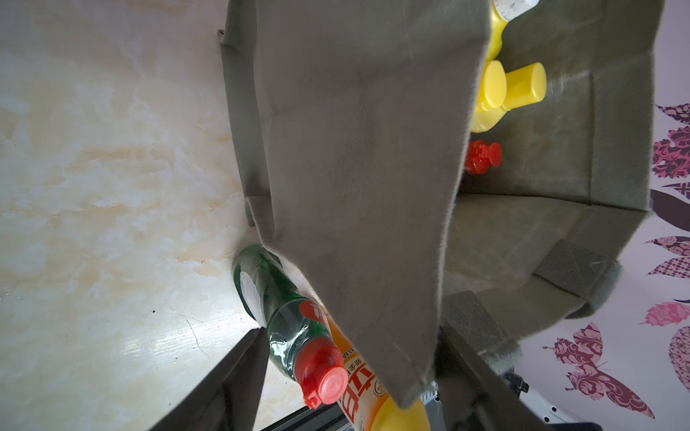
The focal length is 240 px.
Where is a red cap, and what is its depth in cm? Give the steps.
Position in the image: (320, 371)
Edges: (296, 379), (342, 365)
Apparent span = √((342 - 296)² + (379 - 365)²) = 48 px
Actual span ≈ 3.0 cm
Distance from the camera = focal length × actual span / apparent span = 240 × 3.0 / 48 = 15.0 cm
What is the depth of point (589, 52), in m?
0.185
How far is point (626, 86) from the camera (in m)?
0.167
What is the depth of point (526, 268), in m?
0.183
